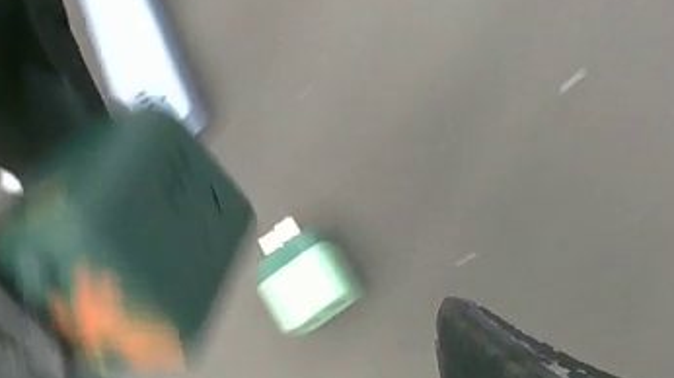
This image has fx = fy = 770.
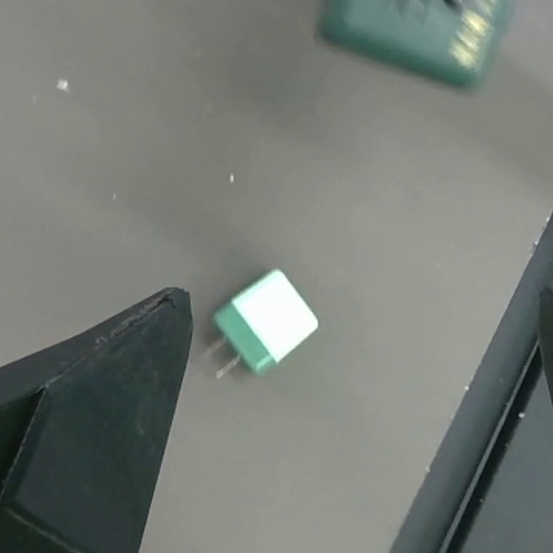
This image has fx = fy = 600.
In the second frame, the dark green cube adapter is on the right.
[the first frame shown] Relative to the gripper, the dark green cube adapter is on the left.
